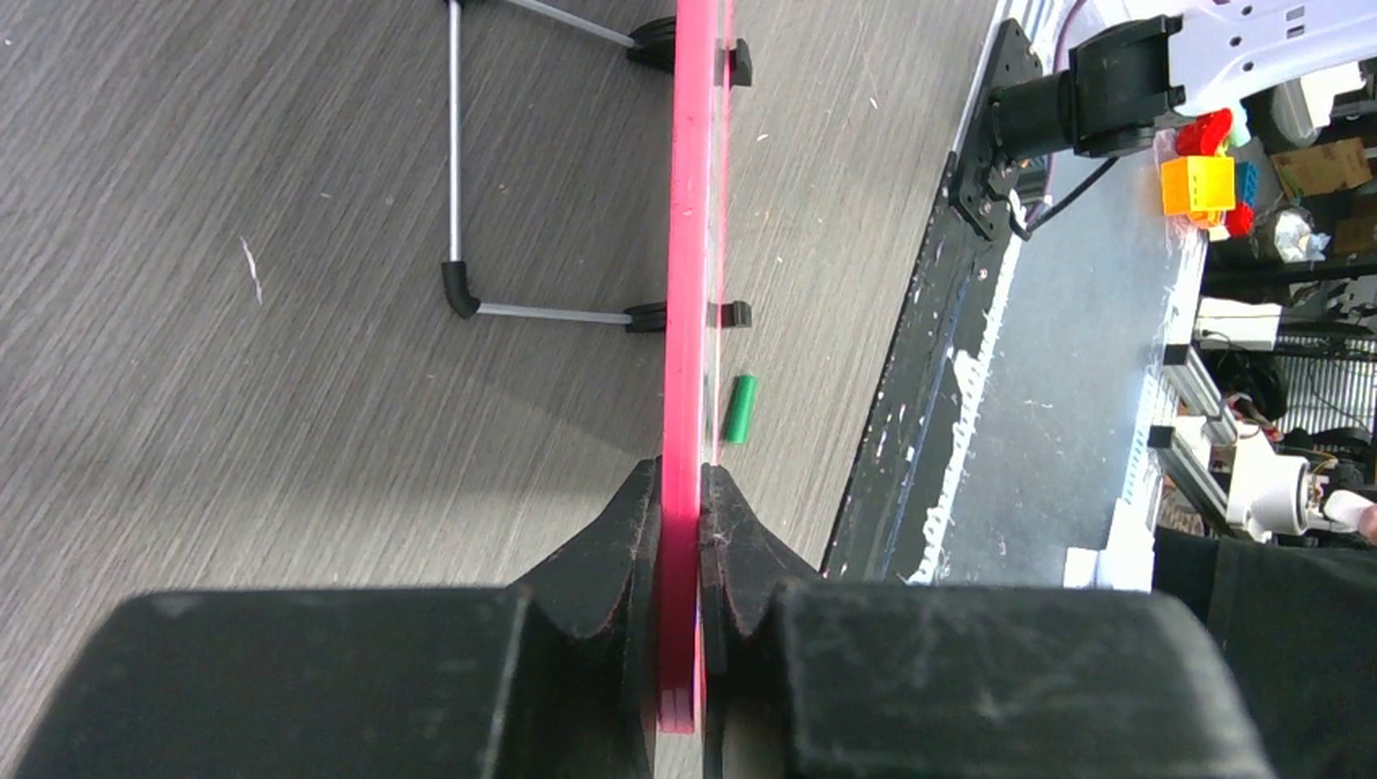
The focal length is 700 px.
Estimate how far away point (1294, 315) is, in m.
3.053
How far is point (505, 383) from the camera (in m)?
0.336
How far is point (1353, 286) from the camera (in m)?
2.903
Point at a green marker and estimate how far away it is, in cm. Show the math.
Pixel: (742, 393)
Edge pixels: (734, 442), (747, 375)
Apparent span = √((747 - 734)² + (442 - 375)²) = 68 px
Actual span ≈ 4.1 cm
Distance = focal length · actual span / apparent span = 700 · 4.1 / 68 = 42.2 cm
